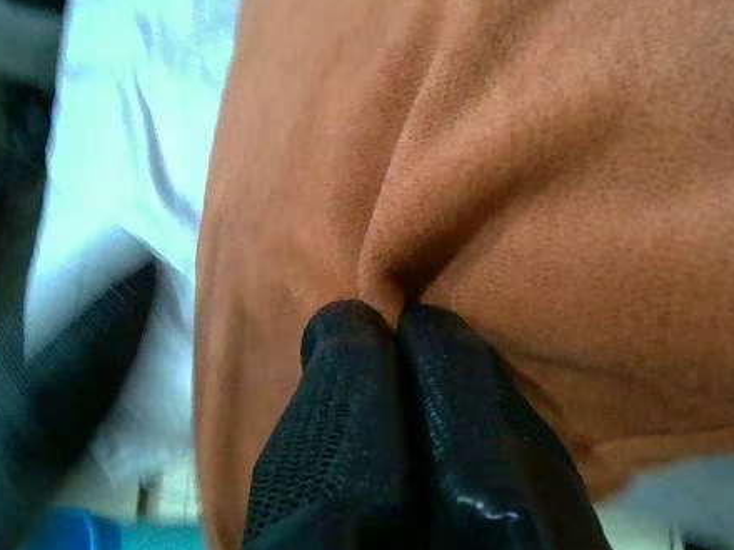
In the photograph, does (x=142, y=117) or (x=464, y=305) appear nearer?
(x=464, y=305)

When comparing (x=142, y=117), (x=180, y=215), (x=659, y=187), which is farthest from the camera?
(x=142, y=117)

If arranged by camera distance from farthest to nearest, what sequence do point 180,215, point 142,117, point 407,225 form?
point 142,117 → point 180,215 → point 407,225

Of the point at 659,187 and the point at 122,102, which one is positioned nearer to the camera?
the point at 659,187

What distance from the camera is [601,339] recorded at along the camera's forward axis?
0.077 metres

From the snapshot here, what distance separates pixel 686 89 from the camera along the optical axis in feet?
0.226

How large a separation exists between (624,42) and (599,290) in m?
0.027

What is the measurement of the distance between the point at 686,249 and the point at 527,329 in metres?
0.022

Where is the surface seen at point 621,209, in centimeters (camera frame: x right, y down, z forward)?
(2.8, -0.7, 7.4)

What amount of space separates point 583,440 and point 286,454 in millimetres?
44

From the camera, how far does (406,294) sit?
3.92 inches

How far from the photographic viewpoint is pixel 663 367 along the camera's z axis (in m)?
0.075

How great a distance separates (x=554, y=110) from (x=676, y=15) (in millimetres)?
15

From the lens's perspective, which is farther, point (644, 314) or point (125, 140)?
point (125, 140)

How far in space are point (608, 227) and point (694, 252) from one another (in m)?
0.010

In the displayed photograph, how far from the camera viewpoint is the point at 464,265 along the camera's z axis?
9.2 cm

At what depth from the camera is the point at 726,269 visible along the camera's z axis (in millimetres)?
66

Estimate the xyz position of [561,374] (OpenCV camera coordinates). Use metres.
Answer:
(0.024, 0.012, 0.085)

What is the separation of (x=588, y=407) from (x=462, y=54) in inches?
1.92

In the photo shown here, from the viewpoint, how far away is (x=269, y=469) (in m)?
0.064

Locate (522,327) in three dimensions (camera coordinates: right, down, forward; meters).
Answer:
(0.019, 0.006, 0.084)

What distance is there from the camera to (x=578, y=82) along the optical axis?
0.076 metres

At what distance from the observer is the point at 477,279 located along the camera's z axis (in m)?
0.089
